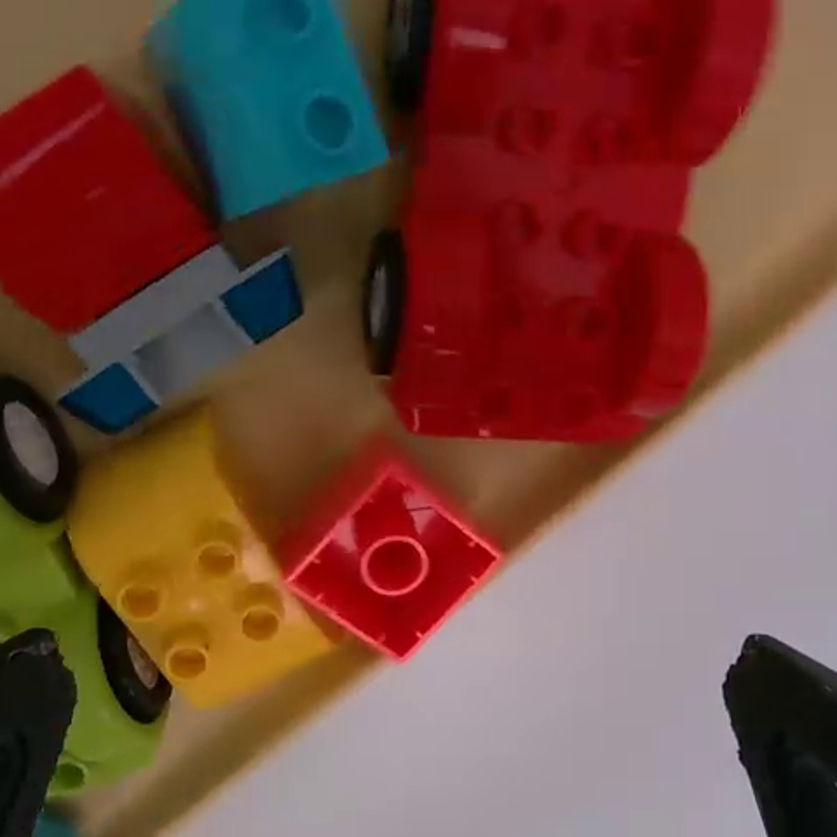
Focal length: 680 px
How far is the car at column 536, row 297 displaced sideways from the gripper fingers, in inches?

Approximately 1.0 in to the right.

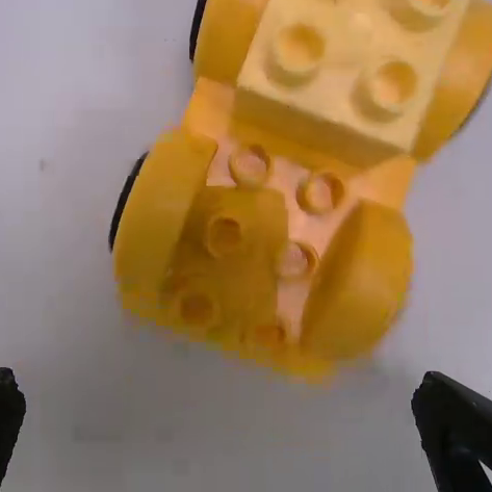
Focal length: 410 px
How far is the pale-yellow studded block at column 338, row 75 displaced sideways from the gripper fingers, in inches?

Approximately 0.8 in to the right.

